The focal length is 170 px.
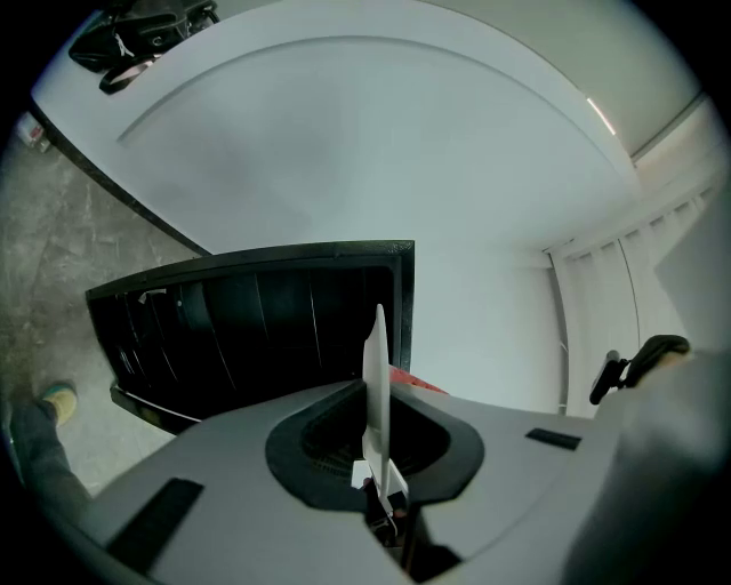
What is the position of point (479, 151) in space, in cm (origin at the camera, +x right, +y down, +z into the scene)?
(35.1, -44.9, 39.5)

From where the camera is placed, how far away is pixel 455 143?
381 millimetres

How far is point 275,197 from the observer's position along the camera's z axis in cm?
54.7

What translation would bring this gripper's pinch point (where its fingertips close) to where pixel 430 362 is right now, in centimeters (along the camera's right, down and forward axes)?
(35.5, 35.5, 82.8)

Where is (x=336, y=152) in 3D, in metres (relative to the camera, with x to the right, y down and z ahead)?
(-0.091, -0.409, 0.414)

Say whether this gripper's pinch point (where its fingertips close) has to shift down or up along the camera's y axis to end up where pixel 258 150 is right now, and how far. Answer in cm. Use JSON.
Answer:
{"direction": "up", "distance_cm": 45.8}

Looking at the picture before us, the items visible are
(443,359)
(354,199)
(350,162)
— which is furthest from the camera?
(443,359)

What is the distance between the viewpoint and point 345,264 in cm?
23.4

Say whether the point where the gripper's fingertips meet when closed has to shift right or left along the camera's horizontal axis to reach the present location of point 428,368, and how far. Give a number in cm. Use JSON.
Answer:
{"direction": "right", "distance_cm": 34.8}

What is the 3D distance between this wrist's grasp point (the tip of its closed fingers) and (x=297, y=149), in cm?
57.3

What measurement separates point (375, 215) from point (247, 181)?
51.4cm

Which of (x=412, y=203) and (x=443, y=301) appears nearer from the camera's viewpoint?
(x=412, y=203)

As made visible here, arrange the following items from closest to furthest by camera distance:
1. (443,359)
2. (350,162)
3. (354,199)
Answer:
(350,162), (354,199), (443,359)

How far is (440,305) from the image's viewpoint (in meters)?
0.989

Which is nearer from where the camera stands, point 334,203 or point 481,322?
point 334,203

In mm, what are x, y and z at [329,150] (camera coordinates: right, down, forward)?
(-110, -409, 403)

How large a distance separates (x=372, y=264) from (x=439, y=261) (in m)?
0.909

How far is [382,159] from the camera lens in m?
0.450

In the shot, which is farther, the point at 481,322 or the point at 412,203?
the point at 481,322

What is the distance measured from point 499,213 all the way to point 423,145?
57.6cm

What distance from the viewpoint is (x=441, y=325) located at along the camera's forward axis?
0.975 m

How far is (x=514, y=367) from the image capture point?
953 millimetres

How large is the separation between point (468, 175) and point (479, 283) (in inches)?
29.35

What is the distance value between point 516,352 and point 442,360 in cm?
62.4

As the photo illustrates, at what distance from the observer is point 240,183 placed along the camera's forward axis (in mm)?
447

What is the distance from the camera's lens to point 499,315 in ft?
3.315

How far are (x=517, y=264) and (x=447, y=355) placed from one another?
925 millimetres
